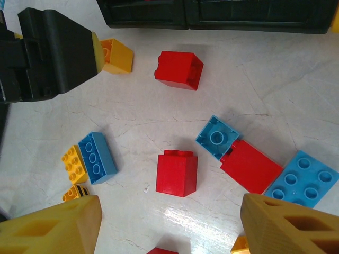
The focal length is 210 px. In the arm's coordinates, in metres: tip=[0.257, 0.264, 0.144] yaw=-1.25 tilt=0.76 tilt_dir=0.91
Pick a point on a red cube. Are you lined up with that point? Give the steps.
Red cube: at (177, 171)
Spot straight below the gripper: (231, 180)
Error right in the image ≈ -0.044 m
Error up in the image ≈ 0.009 m
Image right, in the arm's axes = (cos(yaw), sin(yaw)) = (cos(-1.25), sin(-1.25)) = (0.315, -0.949)
Image up, in the arm's axes = (-sin(yaw), cos(yaw)) = (0.949, 0.315)
Move = error right × image right + error up × image up = -0.044 × (0.315, -0.949) + 0.009 × (0.949, 0.315) = (-0.005, 0.045) m
New position = tip + move = (0.257, 0.264) + (-0.005, 0.045) = (0.252, 0.309) m
Length of the move = √((-0.005)² + 0.045²) = 0.045 m
Lined up (within 0.02 m)? 0.045 ≥ 0.02, so no
